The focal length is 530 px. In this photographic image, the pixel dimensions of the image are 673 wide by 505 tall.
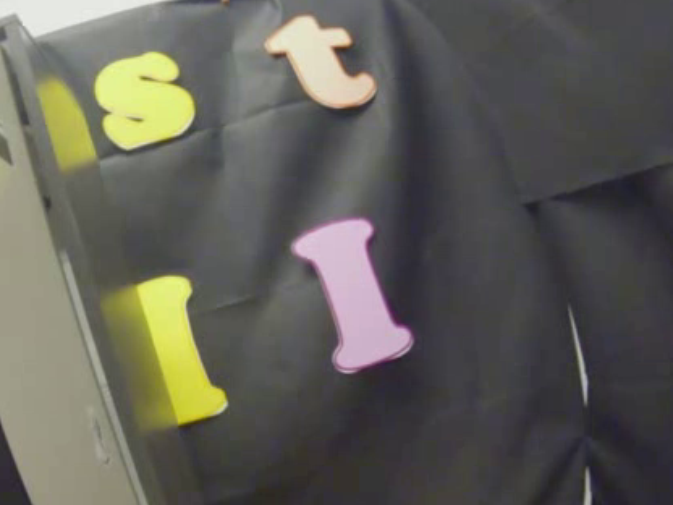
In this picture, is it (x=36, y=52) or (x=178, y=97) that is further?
(x=178, y=97)

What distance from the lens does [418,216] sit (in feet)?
3.267

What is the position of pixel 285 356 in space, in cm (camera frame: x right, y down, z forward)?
(-9.0, 21.2, 92.0)

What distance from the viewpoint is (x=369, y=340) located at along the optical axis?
3.088 ft

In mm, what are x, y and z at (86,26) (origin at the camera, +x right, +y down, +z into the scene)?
(-533, -667, 1072)

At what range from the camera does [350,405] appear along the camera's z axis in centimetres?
91.2

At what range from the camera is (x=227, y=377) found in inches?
35.24

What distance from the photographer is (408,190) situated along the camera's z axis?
3.275ft

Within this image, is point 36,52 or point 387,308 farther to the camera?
point 387,308

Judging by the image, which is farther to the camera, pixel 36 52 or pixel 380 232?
pixel 380 232

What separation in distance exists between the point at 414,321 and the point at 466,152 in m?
0.392

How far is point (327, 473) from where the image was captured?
87.9 cm

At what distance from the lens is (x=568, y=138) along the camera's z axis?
33.38 inches

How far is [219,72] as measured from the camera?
107.4 cm

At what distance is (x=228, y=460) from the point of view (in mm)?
851

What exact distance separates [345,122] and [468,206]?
0.298 metres

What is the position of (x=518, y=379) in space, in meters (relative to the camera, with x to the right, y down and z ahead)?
(0.369, 0.249, 0.952)

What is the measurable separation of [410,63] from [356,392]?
0.766 metres

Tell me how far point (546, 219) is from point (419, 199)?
0.256m

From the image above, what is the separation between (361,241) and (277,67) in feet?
1.518

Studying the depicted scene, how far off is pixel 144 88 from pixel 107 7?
34.8 centimetres
